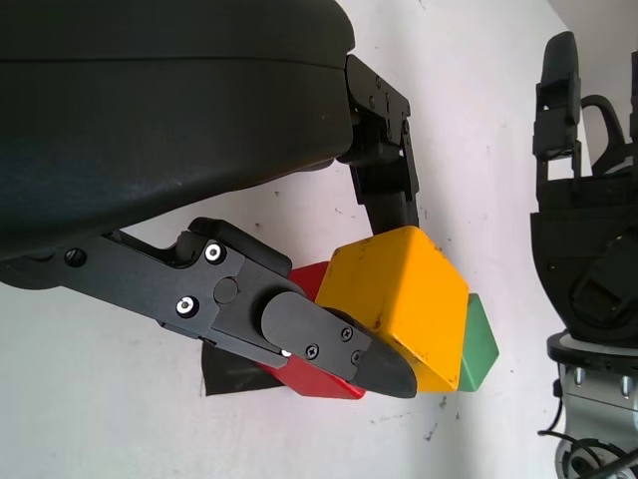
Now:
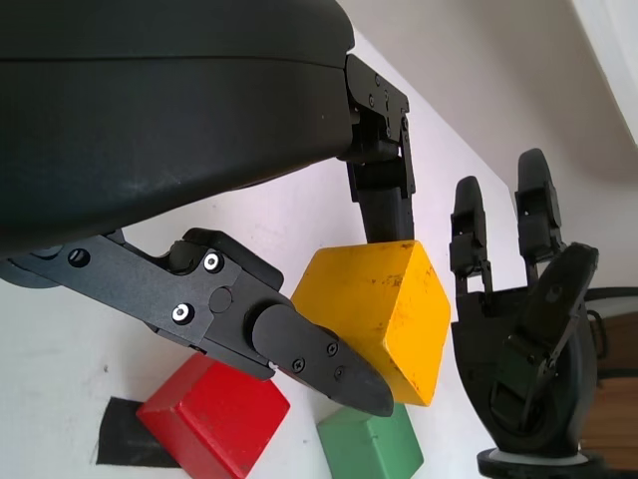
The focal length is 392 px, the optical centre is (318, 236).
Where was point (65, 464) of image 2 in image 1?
[180, 399]
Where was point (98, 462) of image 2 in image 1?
[207, 394]
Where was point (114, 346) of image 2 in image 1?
hidden
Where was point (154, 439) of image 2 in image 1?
[251, 365]
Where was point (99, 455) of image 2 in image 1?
[206, 388]
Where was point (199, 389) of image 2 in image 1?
hidden
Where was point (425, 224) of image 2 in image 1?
[493, 88]
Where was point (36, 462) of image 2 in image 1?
[155, 401]
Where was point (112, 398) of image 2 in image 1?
hidden
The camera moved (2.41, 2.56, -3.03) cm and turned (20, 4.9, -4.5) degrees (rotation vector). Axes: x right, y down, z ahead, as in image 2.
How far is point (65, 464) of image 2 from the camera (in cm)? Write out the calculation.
Same point in image 1: (180, 399)
Lens distortion: small
Corrected for the turn = (180, 399) rotated by (-20, -4.9, 4.5) degrees = (77, 591)
Shift in y = 591 - 464 = 127 px
Pixels from centre = 591 - 236 = 355 px
Depth = (focal length * move down - pixels from centre * move ahead) / shift = (392 * 2.56 - 355 * (-3.03)) / 127 = (1003.52 - (-1075.65)) / 127 = 2079.17 / 127 = 16.4 cm
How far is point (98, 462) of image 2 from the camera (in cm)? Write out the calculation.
Same point in image 1: (207, 394)
Lens distortion: small
Corrected for the turn = (207, 394) rotated by (-20, -4.9, 4.5) degrees = (115, 584)
Shift in y = 584 - 462 = 122 px
Pixels from centre = 584 - 236 = 348 px
Depth = (focal length * move down - pixels from centre * move ahead) / shift = (392 * 2.56 - 348 * (-3.03)) / 122 = (1003.52 - (-1054.44)) / 122 = 2057.96 / 122 = 16.9 cm
